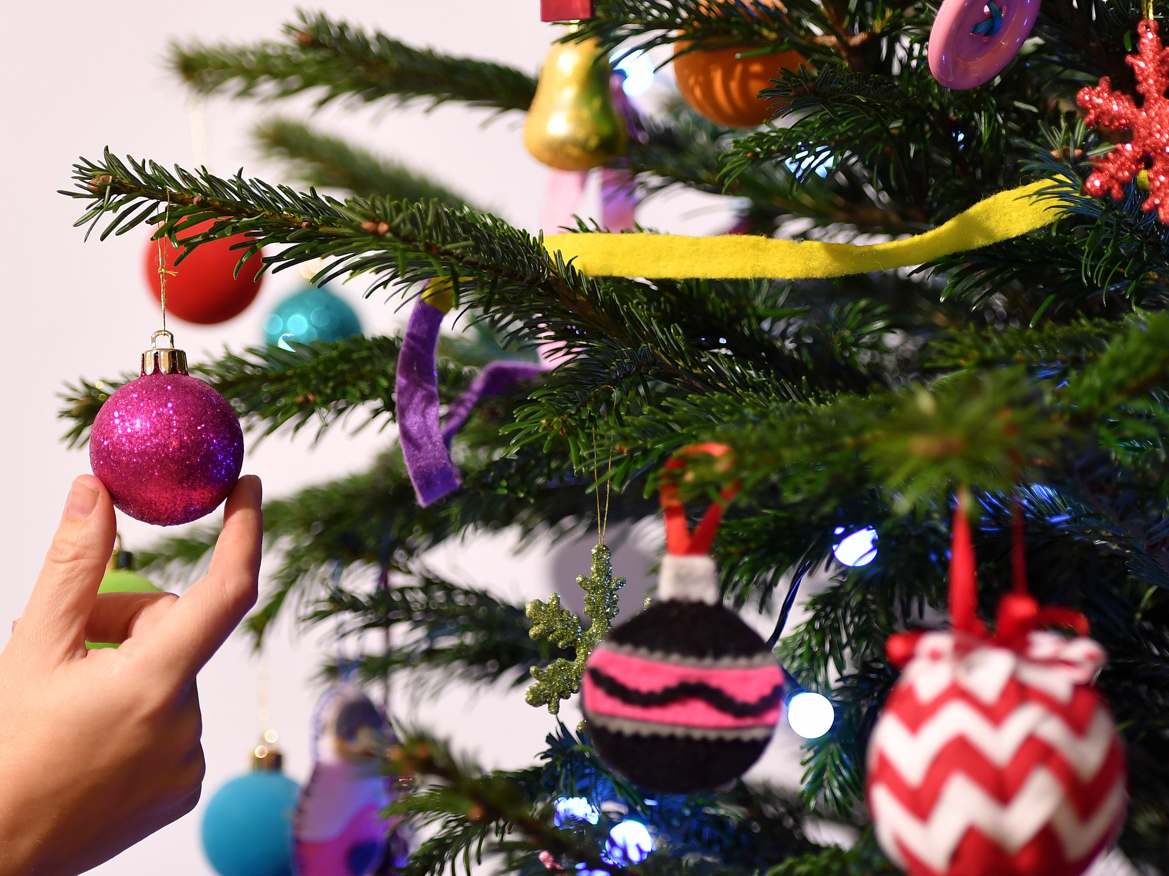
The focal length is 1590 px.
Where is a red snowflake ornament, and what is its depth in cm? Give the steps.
Position in the image: (1160, 127)
Edge pixels: (1149, 210), (1156, 22)
Apparent size = sqrt((1156 - 1149)^2 + (210 - 22)^2) = 188 px
Physical size: about 7.0 cm
Distance from the camera = focal length * physical size / apparent size = 1590 * 7.0 / 188 = 59.2 cm
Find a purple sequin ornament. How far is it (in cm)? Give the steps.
Position in the image: (167, 441)
Edge pixels: (158, 334), (174, 524)
Apparent size = sqrt((174 - 158)^2 + (524 - 334)^2) = 191 px
Physical size: about 7.7 cm
Distance from the camera = focal length * physical size / apparent size = 1590 * 7.7 / 191 = 64.1 cm
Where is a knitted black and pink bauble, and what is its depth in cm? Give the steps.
Position in the image: (683, 676)
Edge pixels: (672, 793), (707, 450)
Apparent size = sqrt((707 - 672)^2 + (793 - 450)^2) = 345 px
Physical size: about 11.6 cm
Distance from the camera = focal length * physical size / apparent size = 1590 * 11.6 / 345 = 53.5 cm
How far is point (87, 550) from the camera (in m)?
0.640
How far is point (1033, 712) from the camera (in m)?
0.461
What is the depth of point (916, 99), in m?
0.678
